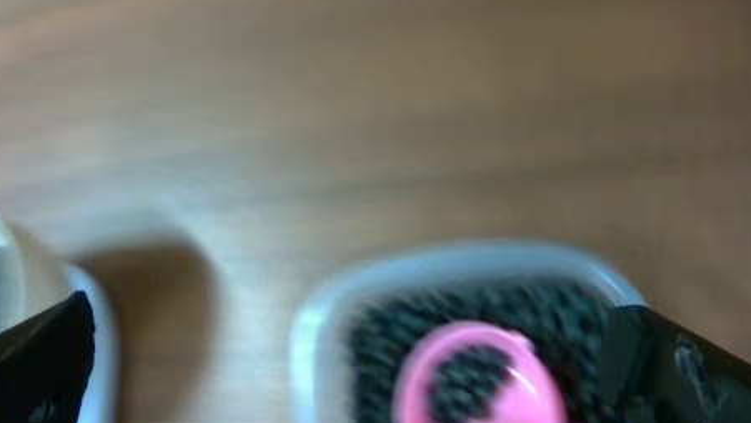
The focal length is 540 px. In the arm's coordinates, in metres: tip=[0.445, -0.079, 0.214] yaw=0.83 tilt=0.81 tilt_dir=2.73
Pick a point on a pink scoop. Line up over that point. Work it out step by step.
Pink scoop: pixel (525, 405)
Where the gripper would land: (480, 322)
Error right in the image ≈ 0.018 m
Error up in the image ≈ -0.036 m
Image right, in the arm's axes = (cos(yaw), sin(yaw)) = (cos(0.83), sin(0.83)) = (0.675, 0.738)
Image up, in the arm's axes = (-sin(yaw), cos(yaw)) = (-0.738, 0.675)
Move = error right × image right + error up × image up = 0.018 × (0.675, 0.738) + (-0.036) × (-0.738, 0.675) = (0.039, -0.011) m
Target = tip + move = (0.445, -0.079) + (0.039, -0.011) = (0.484, -0.090) m
Length of the move = √(0.039² + (-0.011)²) = 0.041 m
Lined up already (within 0.02 m)? 0.041 ≥ 0.02, so no
